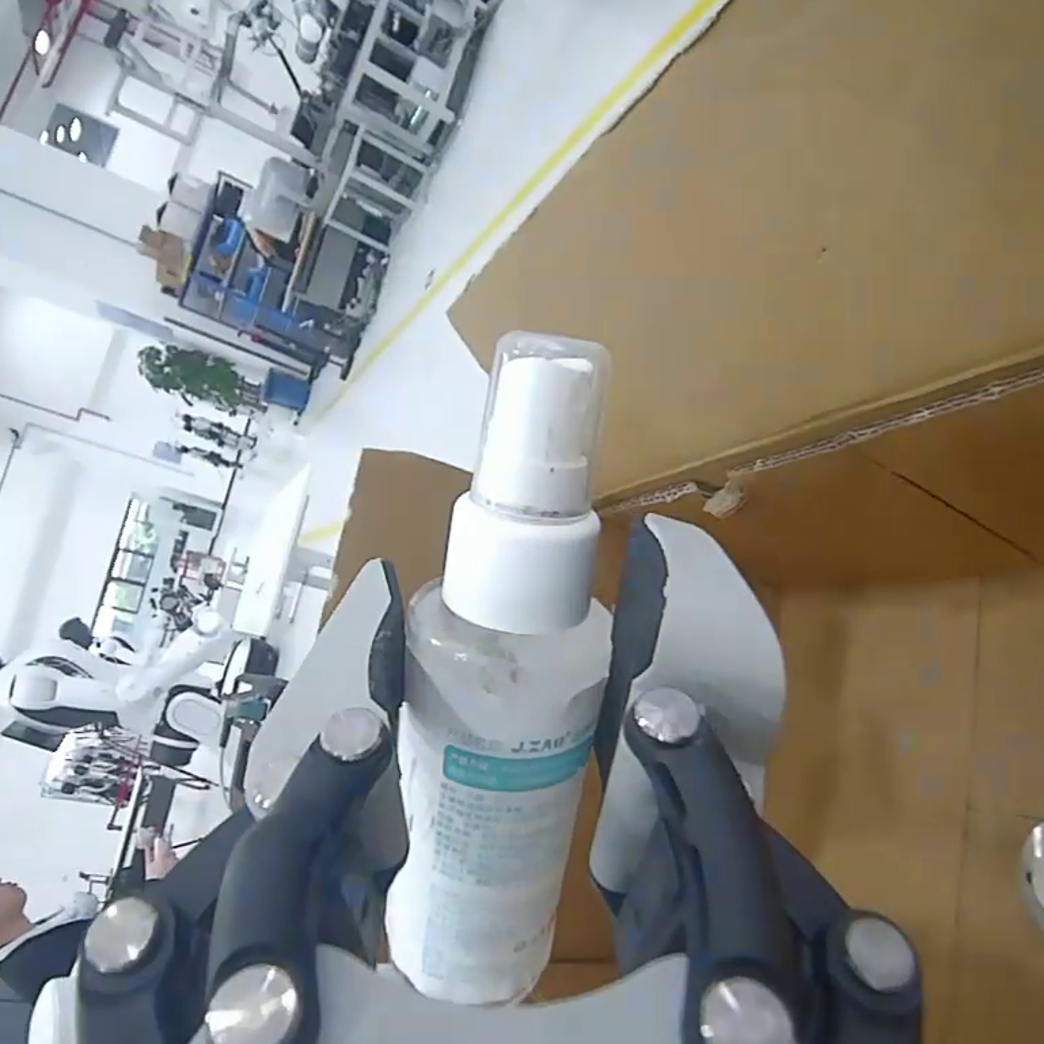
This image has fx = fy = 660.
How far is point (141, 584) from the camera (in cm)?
684.4
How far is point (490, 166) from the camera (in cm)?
343.1
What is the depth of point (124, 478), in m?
7.180
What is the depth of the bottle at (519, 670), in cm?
11.3
